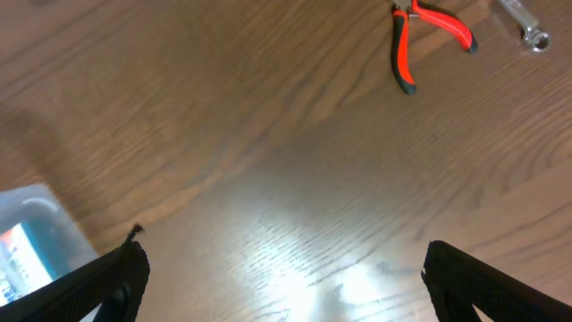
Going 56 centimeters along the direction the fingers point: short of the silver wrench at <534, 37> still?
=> Nope.
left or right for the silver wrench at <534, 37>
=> right
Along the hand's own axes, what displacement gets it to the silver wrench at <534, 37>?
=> Right: 24.5 centimeters, up: 6.3 centimeters and forward: 23.7 centimeters.
